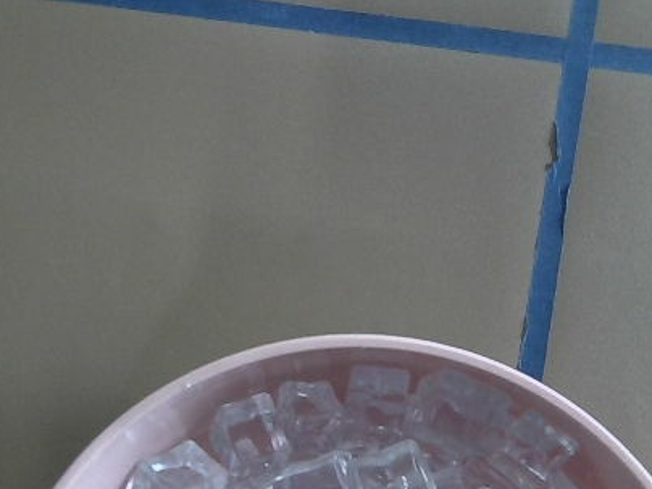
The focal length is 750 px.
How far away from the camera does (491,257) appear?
0.296 meters

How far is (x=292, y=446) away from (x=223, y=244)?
92 millimetres

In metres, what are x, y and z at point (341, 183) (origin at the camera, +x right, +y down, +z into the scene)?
(0.006, -0.024, 0.302)

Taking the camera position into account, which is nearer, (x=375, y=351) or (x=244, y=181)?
(x=375, y=351)

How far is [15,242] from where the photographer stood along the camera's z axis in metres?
0.307

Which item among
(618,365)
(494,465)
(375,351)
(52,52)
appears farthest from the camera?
(52,52)

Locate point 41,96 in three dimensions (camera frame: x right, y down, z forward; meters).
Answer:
(-0.116, -0.060, 0.311)

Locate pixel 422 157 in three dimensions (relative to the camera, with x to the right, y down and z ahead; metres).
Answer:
(0.038, -0.035, 0.300)

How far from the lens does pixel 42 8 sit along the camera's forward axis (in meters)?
0.313

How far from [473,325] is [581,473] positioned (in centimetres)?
8.2

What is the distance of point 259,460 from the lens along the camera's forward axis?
0.814 feet

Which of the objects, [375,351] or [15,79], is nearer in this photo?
[375,351]

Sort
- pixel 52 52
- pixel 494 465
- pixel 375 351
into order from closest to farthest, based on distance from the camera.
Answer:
1. pixel 375 351
2. pixel 494 465
3. pixel 52 52

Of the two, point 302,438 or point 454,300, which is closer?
point 302,438

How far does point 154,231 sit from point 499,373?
163mm

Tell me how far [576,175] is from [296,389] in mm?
141

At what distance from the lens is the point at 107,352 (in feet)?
0.993

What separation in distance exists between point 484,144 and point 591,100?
45mm

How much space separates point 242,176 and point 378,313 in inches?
3.06

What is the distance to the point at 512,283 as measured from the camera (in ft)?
0.968

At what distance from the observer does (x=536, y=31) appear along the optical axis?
30.1cm

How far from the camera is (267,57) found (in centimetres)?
30.6

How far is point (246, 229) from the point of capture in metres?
0.303
